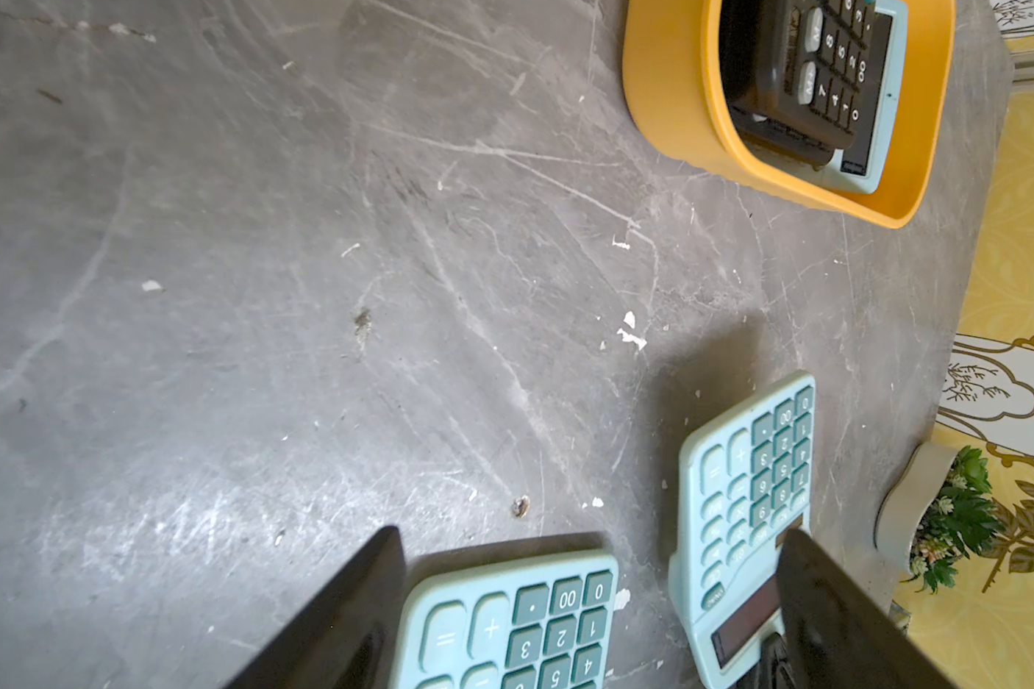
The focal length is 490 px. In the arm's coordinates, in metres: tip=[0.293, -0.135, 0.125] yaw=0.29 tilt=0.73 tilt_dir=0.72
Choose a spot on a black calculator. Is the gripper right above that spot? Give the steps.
Black calculator: at (802, 40)
Going straight down, the gripper lands at: (384, 372)
Error right in the picture: about 0.165 m
Error up in the picture: about 0.122 m
Picture right, in the arm's axes = (cos(yaw), sin(yaw)) = (cos(0.29), sin(0.29)) = (0.958, 0.286)
Picture up, in the arm's axes = (-sin(yaw), cos(yaw)) = (-0.286, 0.958)
Move = error right * picture right + error up * picture up = 0.165 * (0.958, 0.286) + 0.122 * (-0.286, 0.958) = (0.123, 0.164) m
New position = tip + move = (0.293, -0.135) + (0.123, 0.164) = (0.416, 0.029) m
Length of the move = sqrt(0.123^2 + 0.164^2) = 0.205 m
Lined up (within 0.02 m)? 0.205 >= 0.02, so no
